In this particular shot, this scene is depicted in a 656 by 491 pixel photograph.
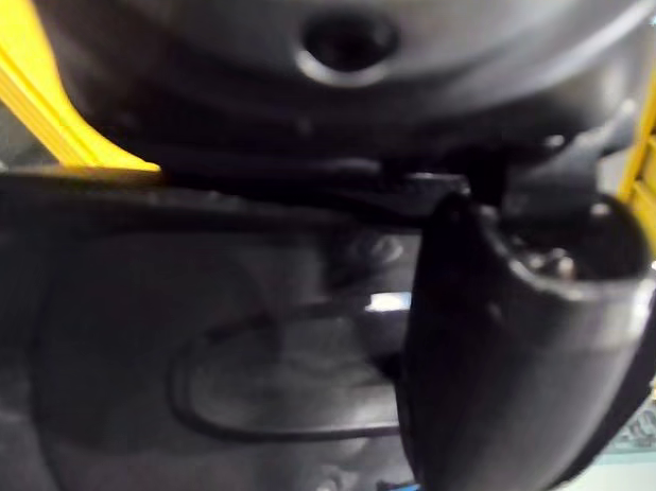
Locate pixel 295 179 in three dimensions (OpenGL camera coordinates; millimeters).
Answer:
(-6, 13, -65)

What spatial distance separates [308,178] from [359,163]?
0.037 feet

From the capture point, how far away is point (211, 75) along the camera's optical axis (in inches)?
1.81

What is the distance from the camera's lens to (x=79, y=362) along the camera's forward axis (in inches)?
3.11

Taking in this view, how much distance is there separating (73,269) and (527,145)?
0.304 ft

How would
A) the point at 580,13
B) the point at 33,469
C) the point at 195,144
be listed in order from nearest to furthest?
the point at 580,13
the point at 195,144
the point at 33,469

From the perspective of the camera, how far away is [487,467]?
0.057m

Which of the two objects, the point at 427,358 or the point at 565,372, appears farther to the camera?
the point at 427,358

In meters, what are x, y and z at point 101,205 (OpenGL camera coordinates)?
(-0.048, 0.008, -0.070)

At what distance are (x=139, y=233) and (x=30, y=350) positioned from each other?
4.2cm

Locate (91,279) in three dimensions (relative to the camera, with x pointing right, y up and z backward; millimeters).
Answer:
(-53, -8, -74)

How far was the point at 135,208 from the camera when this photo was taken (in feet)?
0.229

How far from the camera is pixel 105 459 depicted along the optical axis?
88mm

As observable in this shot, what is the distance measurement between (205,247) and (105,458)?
7.0 cm

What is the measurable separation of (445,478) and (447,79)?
7.5 cm

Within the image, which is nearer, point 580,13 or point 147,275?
point 580,13

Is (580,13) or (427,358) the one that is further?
(427,358)

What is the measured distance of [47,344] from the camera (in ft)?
0.254

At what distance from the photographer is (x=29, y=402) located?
0.080 m

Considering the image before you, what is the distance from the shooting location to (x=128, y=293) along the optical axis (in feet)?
0.246

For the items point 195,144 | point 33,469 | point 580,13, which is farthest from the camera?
point 33,469

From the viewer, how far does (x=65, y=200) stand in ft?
0.229
